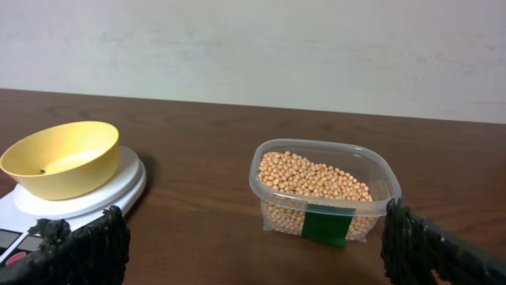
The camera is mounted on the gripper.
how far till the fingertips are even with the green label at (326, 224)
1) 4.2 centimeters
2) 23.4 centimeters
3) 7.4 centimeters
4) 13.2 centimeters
4)
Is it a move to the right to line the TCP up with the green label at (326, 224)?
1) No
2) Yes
2)
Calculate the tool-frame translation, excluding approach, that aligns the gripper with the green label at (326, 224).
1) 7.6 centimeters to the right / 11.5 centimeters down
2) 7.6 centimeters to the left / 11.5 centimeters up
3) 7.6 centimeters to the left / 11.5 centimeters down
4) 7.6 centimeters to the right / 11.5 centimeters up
1)
